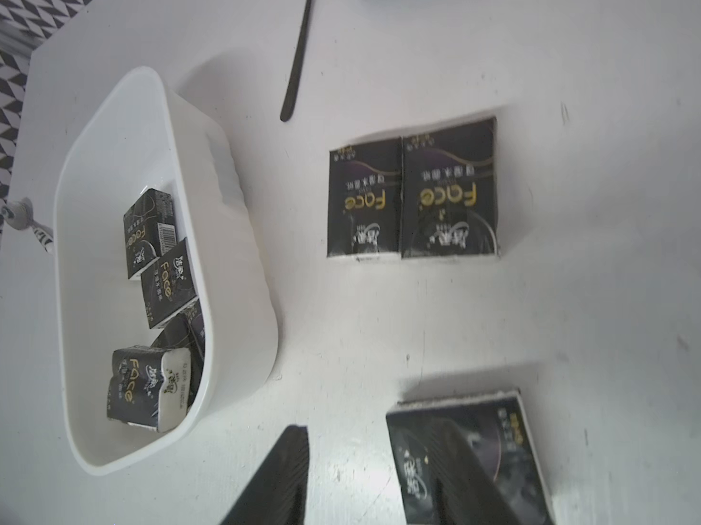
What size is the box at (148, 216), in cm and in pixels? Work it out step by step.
Real size ≈ 6.2 cm
Edge pixels: (147, 190), (152, 262)
Size in pixels = √((152 − 147)² + (262 − 190)²) = 72 px
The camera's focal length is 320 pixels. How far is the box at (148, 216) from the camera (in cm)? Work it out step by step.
Distance from the camera = focal length × real size ÷ size in pixels = 320 × 6.2 ÷ 72 = 27.6 cm
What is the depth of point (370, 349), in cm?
18.4
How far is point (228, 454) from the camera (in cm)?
22.7
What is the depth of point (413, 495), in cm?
14.4
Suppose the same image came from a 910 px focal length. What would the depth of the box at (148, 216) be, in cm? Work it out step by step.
Distance from the camera = focal length × real size ÷ size in pixels = 910 × 6.2 ÷ 72 = 78.4 cm
